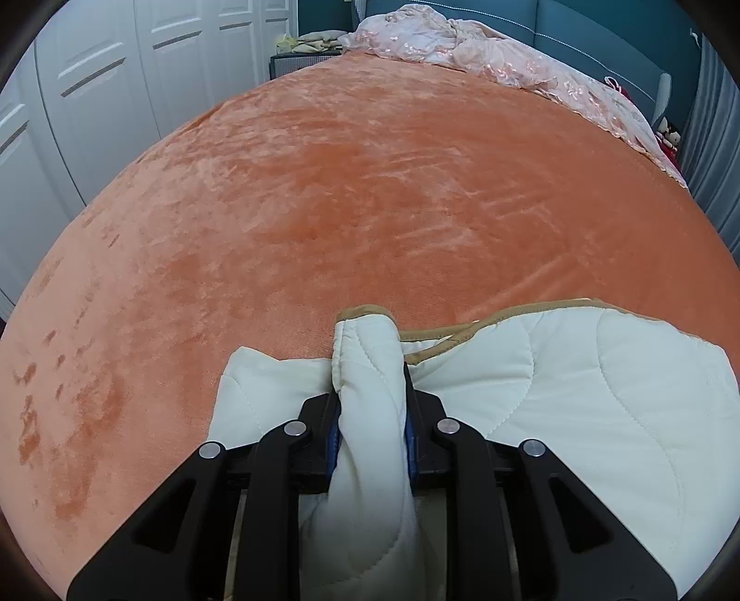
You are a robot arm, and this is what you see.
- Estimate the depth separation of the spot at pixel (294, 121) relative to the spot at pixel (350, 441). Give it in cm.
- 22.1 cm.
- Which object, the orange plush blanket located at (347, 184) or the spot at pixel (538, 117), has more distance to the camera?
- The spot at pixel (538, 117).
